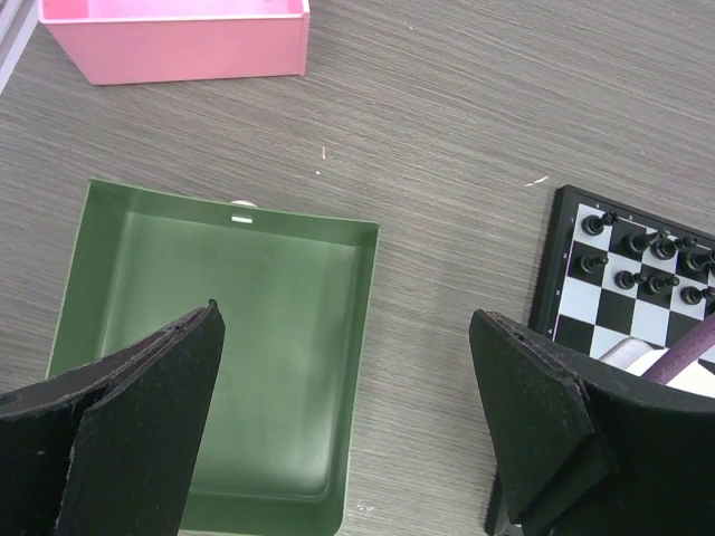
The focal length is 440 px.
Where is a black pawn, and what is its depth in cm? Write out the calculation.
Pixel: (594, 223)
Opposite edges: (582, 227), (617, 220)
Size in the image = √((617 - 582)² + (227 - 220)²) = 36 px
Real size ≈ 2.7 cm
Distance = focal length × real size / size in the image = 440 × 2.7 / 36 = 33.0 cm
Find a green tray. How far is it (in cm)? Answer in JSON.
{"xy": [286, 276], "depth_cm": 33.5}
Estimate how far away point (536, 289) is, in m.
0.360
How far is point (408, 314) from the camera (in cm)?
34.4
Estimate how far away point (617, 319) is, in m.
0.351
